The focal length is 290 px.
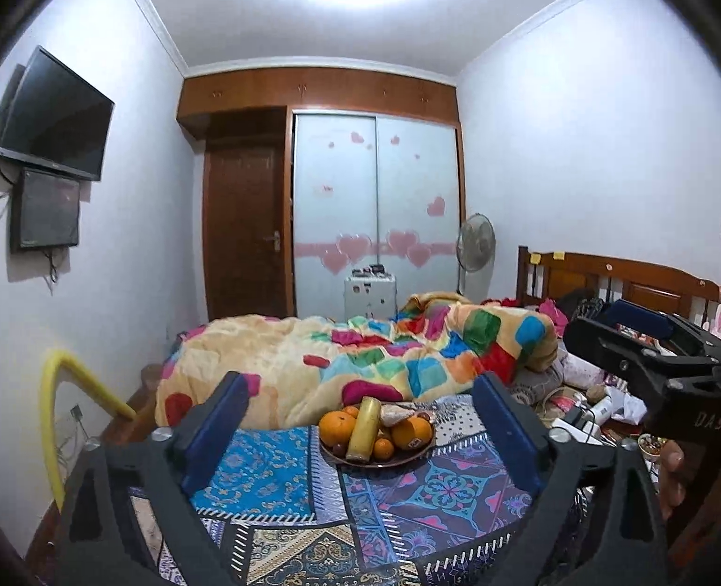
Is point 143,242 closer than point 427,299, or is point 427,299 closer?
point 427,299

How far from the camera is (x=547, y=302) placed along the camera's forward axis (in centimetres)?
141.4

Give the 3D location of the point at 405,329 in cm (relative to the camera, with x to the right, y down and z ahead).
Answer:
(20.7, 16.5, 130.5)

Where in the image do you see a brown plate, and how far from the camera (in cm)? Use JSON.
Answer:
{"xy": [398, 460], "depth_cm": 37.0}

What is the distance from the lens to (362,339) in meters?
1.19

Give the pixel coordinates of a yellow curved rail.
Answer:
(47, 413)

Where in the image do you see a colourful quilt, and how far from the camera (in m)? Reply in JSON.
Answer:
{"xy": [384, 358], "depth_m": 0.881}

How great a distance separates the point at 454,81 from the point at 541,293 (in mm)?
2158

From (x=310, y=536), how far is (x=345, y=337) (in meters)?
0.94

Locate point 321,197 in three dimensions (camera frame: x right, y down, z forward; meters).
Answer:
(-0.311, -0.764, 2.191)

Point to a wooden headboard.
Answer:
(618, 278)

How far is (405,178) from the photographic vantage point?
2.27m

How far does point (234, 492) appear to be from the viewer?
30.3 cm

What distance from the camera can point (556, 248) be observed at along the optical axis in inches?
55.33

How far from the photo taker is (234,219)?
2609 millimetres

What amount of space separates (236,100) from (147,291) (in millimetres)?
1675

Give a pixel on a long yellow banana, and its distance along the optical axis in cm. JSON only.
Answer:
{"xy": [364, 429], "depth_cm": 38.8}

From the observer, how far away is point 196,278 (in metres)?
2.61

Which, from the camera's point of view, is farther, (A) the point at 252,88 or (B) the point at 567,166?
(A) the point at 252,88

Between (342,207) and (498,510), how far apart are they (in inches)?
87.53

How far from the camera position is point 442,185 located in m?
2.34

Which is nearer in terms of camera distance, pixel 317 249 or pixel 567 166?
pixel 567 166
